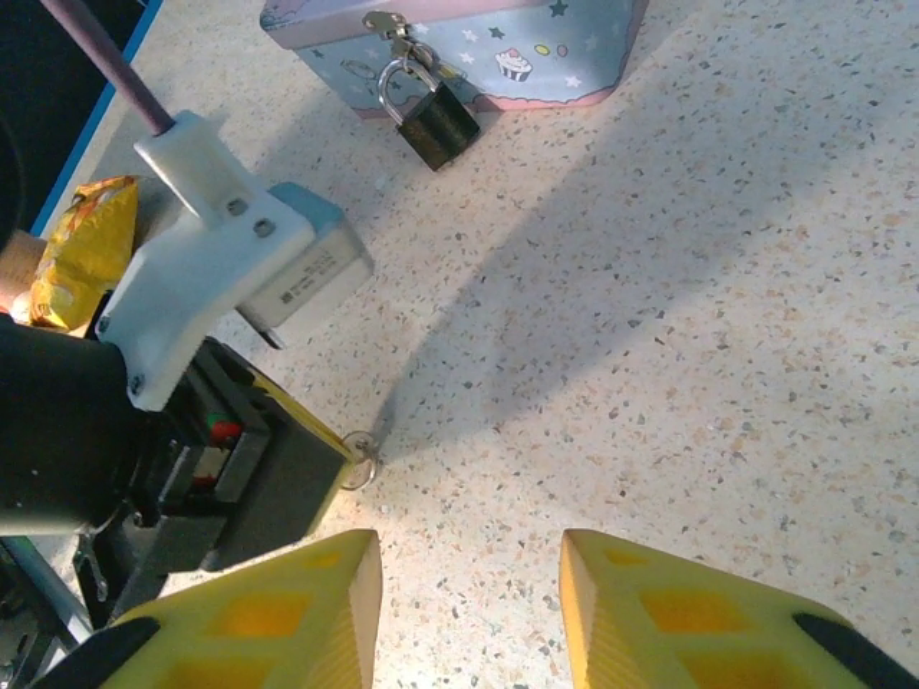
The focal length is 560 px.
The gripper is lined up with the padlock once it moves 0.5 inches left and 1.9 inches up.
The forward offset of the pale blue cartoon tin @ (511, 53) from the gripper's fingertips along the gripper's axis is 7.7 inches.
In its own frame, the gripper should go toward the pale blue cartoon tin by 0.7 inches right and 3.2 inches up.
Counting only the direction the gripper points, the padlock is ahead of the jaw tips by 8.7 inches.
